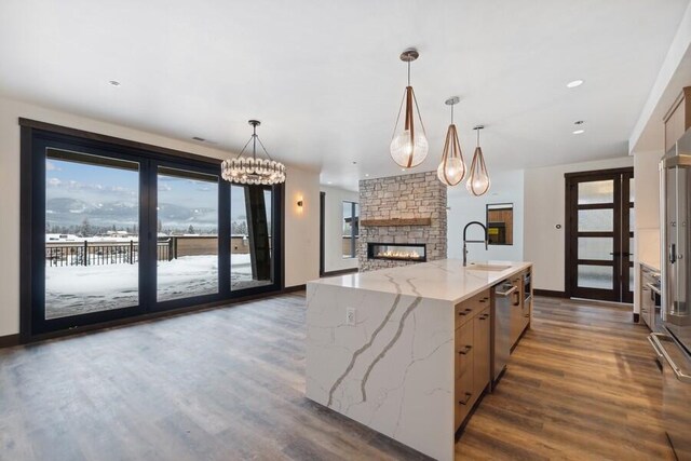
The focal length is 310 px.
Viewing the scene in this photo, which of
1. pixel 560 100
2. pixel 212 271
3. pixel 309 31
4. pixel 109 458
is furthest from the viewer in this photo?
pixel 212 271

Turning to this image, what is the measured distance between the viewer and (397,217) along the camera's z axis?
755 cm

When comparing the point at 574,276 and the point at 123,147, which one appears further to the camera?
the point at 574,276

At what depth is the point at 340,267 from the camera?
9820mm

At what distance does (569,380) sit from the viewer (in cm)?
273

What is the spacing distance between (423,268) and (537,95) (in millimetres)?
2165

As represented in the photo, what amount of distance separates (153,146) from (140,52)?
2.43m

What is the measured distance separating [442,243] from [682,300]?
5359 millimetres

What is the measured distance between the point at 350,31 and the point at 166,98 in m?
2.31

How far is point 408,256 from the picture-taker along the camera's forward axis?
7.37 meters

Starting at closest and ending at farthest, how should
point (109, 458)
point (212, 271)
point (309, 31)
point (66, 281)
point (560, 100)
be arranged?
point (109, 458), point (309, 31), point (560, 100), point (66, 281), point (212, 271)

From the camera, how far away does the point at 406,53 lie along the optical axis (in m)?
2.49

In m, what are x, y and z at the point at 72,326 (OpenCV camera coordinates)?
(-3.49, 1.23, 3.96)

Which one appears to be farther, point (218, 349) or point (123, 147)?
point (123, 147)

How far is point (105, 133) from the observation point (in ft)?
13.7

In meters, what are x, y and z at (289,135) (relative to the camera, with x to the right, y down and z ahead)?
(-0.84, -1.43, 4.67)

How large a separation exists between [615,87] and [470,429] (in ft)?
11.3

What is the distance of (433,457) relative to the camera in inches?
70.0

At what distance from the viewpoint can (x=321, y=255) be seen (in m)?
9.20

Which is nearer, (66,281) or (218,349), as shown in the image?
(218,349)

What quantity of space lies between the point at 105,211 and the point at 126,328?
167 centimetres

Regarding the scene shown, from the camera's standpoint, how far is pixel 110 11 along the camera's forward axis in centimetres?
209

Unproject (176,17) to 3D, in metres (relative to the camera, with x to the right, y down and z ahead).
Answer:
(-1.17, -1.47, 2.14)
